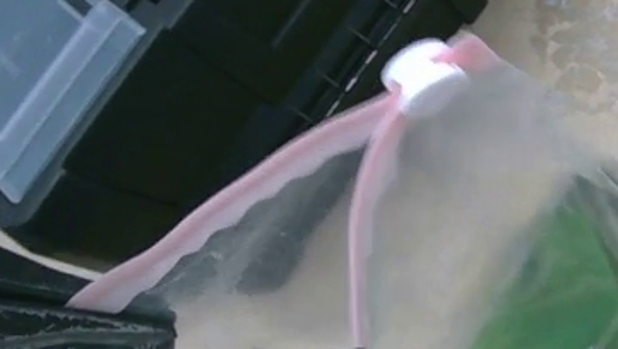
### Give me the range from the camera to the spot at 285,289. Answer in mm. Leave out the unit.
545

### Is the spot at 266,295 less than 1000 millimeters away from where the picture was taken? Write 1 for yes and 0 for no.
1

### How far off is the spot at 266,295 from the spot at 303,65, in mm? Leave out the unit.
198

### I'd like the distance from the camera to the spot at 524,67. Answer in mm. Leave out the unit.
491

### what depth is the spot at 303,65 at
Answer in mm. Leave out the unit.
421

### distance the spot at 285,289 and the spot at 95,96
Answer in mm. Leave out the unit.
218

